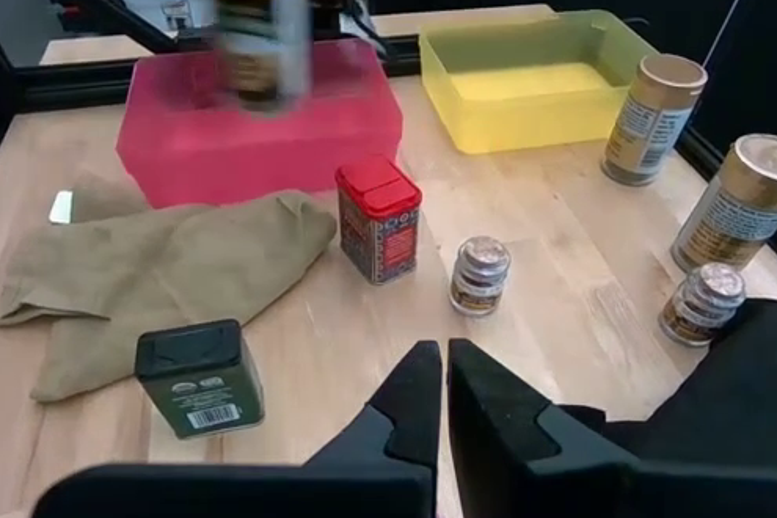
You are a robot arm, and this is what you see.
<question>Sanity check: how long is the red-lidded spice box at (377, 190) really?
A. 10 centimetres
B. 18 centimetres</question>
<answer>A</answer>
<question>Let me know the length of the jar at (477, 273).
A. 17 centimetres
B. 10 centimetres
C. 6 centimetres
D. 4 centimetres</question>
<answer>C</answer>
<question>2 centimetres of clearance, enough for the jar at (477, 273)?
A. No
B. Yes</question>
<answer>A</answer>
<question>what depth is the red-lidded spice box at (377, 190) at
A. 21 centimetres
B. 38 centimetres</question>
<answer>B</answer>
